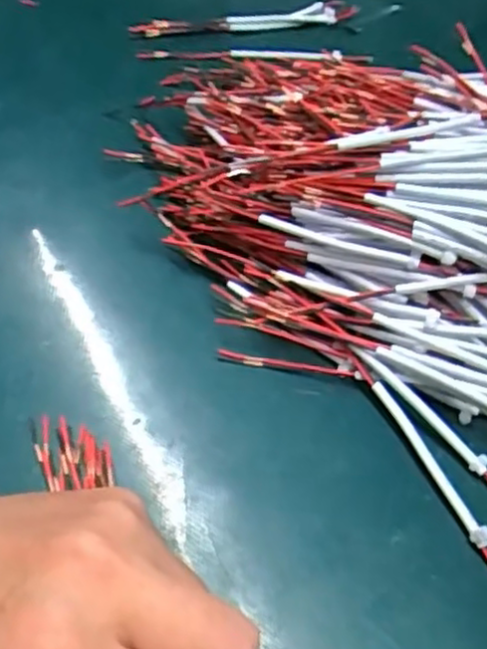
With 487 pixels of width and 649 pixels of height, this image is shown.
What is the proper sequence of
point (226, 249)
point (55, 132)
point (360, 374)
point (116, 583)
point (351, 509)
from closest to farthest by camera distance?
point (116, 583)
point (351, 509)
point (360, 374)
point (226, 249)
point (55, 132)

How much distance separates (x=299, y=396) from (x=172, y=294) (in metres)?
0.082

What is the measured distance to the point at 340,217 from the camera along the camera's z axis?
30.7 centimetres

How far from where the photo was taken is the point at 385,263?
305mm

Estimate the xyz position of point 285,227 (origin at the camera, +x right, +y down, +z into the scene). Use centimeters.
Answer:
(1.9, -4.4, 31.8)

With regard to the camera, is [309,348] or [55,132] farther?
[55,132]

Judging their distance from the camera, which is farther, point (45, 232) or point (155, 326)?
point (45, 232)

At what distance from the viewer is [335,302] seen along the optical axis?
31.0 centimetres

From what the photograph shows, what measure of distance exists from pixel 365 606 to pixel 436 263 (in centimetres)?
14.1

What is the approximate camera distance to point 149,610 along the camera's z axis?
0.188 meters

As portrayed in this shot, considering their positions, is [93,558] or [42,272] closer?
[93,558]

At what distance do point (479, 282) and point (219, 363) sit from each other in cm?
11.8

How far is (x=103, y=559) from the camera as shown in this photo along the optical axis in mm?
186

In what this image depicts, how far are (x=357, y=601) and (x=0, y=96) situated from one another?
1.166 ft

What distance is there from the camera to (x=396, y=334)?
0.300 metres

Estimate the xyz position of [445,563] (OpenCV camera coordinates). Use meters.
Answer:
(0.075, 0.088, 0.261)

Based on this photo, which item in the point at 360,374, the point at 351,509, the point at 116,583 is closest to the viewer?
the point at 116,583

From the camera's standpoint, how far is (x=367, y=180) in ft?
1.007

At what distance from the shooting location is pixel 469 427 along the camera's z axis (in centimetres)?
29.5

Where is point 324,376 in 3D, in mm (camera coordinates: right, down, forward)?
(36, 23, 310)

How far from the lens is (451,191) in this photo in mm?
299

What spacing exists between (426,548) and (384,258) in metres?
0.120

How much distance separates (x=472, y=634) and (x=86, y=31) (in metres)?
0.435
